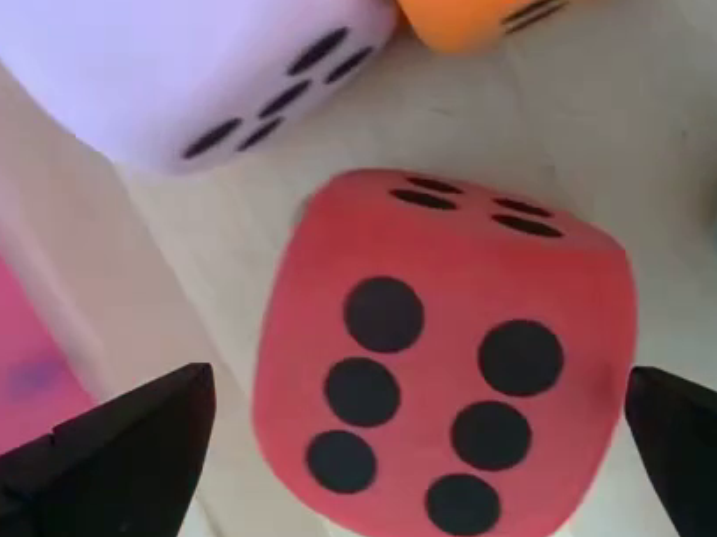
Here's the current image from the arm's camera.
gripper-closest of the red die at pixel (485, 458) and the pink die at pixel (171, 62) - the red die
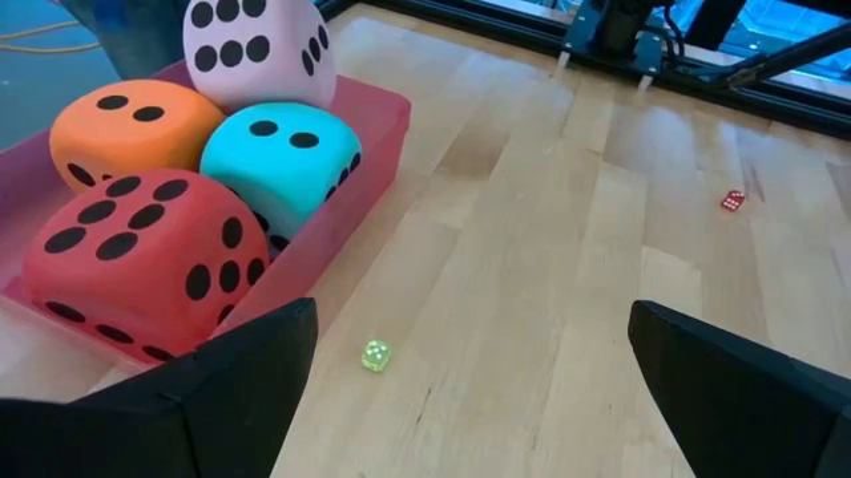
gripper-closest of the red die at pixel (146, 259) and the pink tray at pixel (370, 108) - the red die
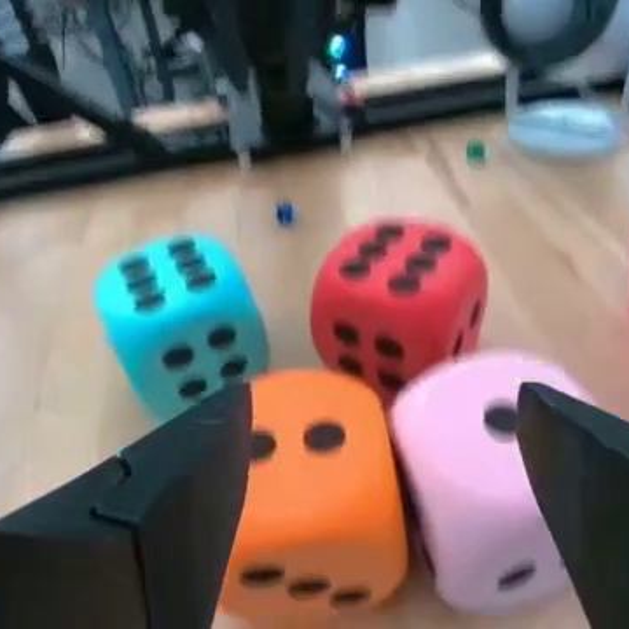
gripper-closest of the pink die at pixel (486, 535) and the red die at pixel (400, 287) - the pink die
